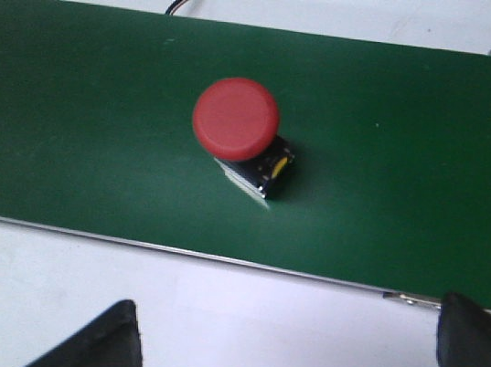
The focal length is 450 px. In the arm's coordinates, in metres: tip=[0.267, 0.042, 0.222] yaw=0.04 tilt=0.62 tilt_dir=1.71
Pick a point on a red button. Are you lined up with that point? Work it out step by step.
Red button: pixel (236, 114)
Going straight down, the gripper lands at: (319, 327)
Gap right in the image ≈ -0.028 m
Gap up in the image ≈ 0.091 m
Image right, in the arm's axes = (cos(yaw), sin(yaw)) = (cos(0.04), sin(0.04)) = (0.999, 0.040)
Image up, in the arm's axes = (-sin(yaw), cos(yaw)) = (-0.040, 0.999)
Move = gap right · image right + gap up · image up = -0.028 · (0.999, 0.040) + 0.091 · (-0.040, 0.999) = (-0.032, 0.090) m
New position = tip + move = (0.267, 0.042) + (-0.032, 0.090) = (0.235, 0.132) m
Distance to move = √((-0.032)² + 0.090²) = 0.096 m
Lined up (within 0.02 m)? 0.096 ≥ 0.02, so no
